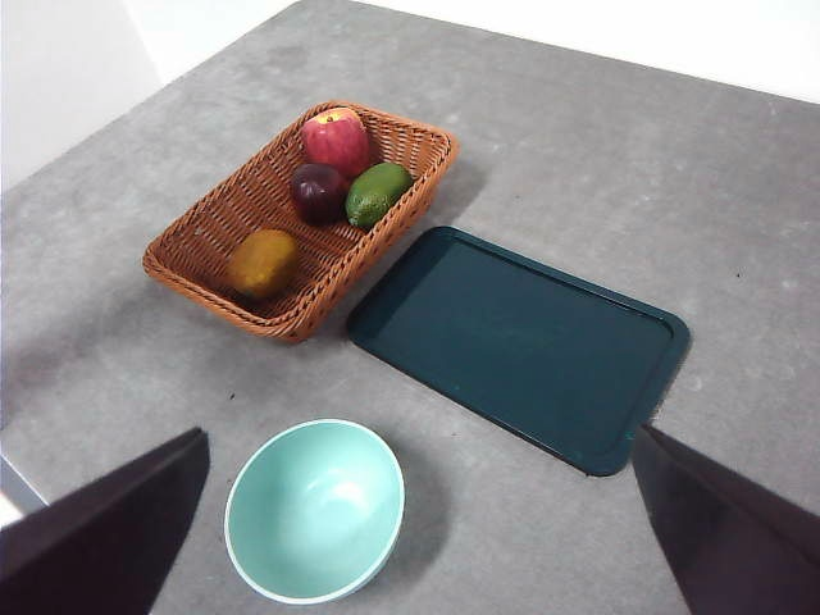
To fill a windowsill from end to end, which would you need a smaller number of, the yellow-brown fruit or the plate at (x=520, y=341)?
the plate
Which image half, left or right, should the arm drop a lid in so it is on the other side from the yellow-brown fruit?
right
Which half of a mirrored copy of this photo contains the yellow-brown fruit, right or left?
right
